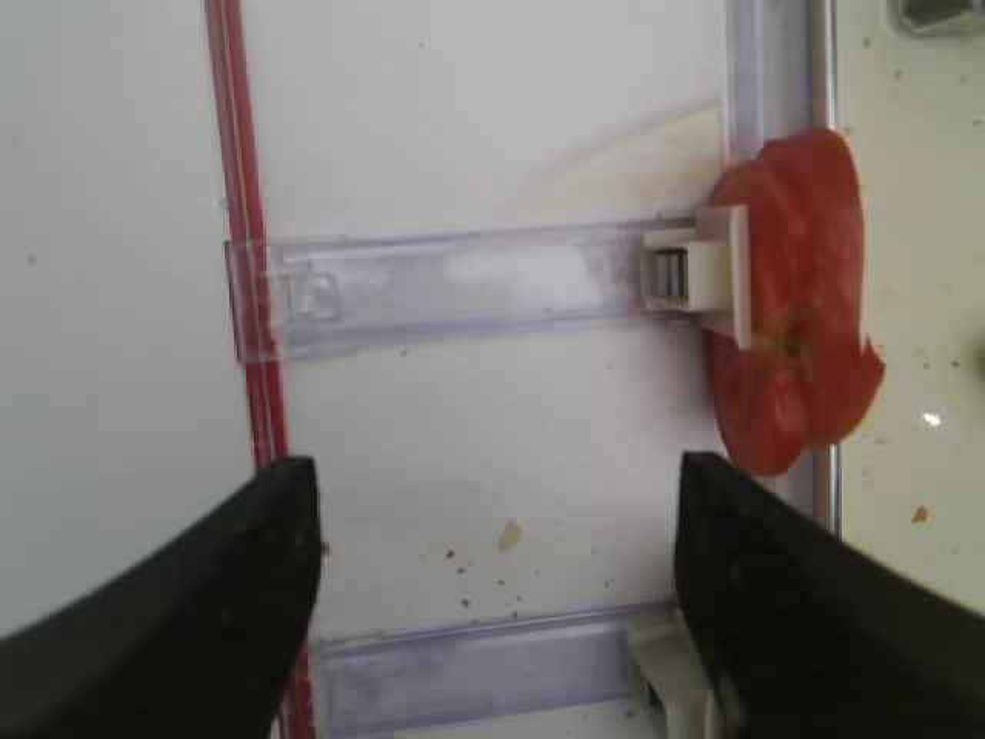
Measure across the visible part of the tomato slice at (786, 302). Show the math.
Actual size ≈ 8.5 cm
Edge pixels: (765, 147), (807, 446)
Size in pixels = √((807 - 765)² + (446 - 147)²) = 302 px
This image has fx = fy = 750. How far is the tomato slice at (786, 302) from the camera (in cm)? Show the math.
Depth = focal length · actual size / size in pixels = 750 · 8.5 / 302 = 21.1 cm
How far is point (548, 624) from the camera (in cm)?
27.1
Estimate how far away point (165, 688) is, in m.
0.068
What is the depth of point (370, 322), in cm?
25.0
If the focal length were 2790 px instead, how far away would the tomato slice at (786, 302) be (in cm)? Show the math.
Depth = focal length · actual size / size in pixels = 2790 · 8.5 / 302 = 78.5 cm
